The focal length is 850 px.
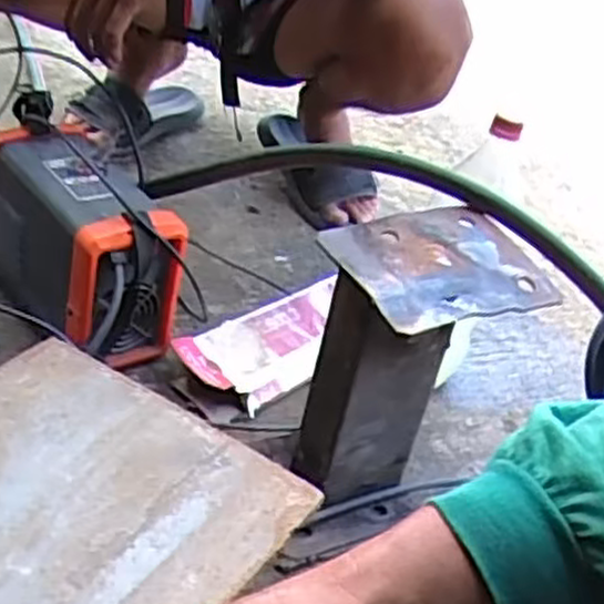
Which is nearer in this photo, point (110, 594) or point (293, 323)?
point (110, 594)

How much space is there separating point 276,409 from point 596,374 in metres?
0.454

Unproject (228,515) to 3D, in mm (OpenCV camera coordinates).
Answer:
(-48, 141, 560)

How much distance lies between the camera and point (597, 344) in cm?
48.7

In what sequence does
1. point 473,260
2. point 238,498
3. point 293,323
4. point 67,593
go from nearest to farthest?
point 67,593 → point 238,498 → point 473,260 → point 293,323

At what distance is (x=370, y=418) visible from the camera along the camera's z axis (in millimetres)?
715

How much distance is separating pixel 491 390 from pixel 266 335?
0.284 metres

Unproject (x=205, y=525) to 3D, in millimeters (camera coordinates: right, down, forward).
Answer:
(-62, 145, 550)

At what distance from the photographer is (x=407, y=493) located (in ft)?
2.629

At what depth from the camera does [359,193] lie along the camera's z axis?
1.299 m

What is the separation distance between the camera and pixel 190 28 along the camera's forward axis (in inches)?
51.39

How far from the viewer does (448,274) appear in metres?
0.681

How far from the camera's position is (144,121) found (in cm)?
144.9

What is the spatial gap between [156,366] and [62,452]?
0.316m

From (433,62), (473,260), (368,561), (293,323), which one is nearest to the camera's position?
(368,561)

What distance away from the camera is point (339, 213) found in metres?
1.246

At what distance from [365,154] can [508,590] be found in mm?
521

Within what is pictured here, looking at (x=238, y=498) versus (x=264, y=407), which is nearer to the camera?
(x=238, y=498)

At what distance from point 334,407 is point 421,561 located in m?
0.380

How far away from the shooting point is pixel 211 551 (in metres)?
0.534

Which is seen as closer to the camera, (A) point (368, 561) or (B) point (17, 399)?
(A) point (368, 561)

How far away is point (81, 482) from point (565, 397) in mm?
722

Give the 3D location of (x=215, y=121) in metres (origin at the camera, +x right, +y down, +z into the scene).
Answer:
(-0.160, -0.334, 1.579)
